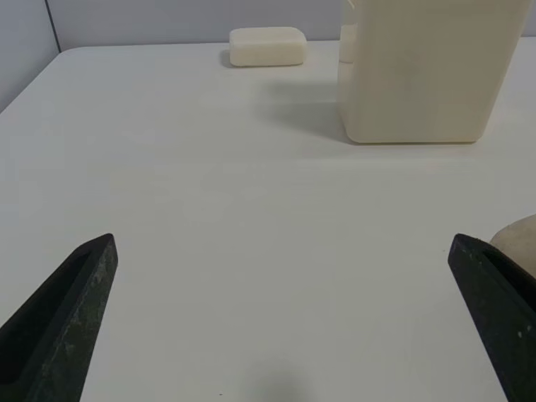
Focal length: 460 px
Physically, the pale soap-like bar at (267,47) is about 8.5 cm in length.
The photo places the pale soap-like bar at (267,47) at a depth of 50.0 cm.
